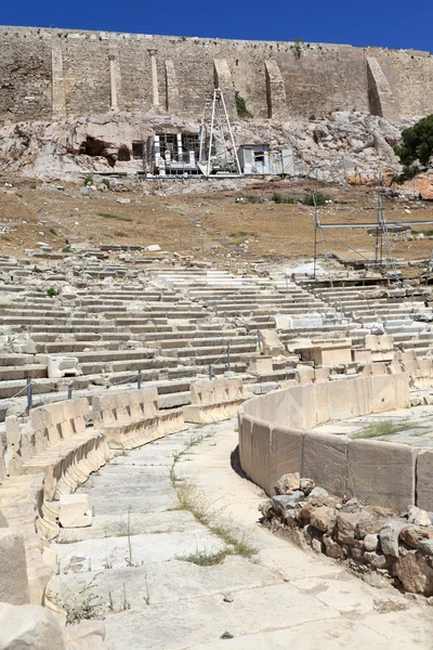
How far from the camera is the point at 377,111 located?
53969mm

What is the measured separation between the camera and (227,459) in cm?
822

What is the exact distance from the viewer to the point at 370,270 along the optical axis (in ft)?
90.5

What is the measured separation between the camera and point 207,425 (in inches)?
463

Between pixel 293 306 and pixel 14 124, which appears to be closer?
pixel 293 306

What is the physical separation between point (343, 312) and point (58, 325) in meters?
9.60

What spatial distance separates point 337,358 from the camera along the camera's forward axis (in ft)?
54.8

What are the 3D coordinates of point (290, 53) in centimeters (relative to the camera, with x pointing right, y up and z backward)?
(586, 2142, -5462)

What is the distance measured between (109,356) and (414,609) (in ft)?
36.5

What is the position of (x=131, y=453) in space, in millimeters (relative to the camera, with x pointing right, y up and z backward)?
(-1118, -1688, -9102)

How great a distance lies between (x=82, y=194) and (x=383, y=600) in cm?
3597

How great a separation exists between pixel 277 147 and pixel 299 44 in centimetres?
1327

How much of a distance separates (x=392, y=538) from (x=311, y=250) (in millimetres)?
27211

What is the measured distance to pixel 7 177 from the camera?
38.7m

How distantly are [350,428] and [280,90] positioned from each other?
153 feet

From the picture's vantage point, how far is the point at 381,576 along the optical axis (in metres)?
3.78

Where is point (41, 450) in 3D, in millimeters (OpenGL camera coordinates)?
(-1774, -1269, -7016)

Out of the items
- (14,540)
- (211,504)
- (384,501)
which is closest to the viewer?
(14,540)

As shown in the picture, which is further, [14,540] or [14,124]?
[14,124]

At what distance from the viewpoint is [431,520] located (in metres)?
3.86

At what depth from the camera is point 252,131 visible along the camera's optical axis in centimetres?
4797

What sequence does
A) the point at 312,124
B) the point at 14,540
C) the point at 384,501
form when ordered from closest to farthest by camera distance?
the point at 14,540 → the point at 384,501 → the point at 312,124
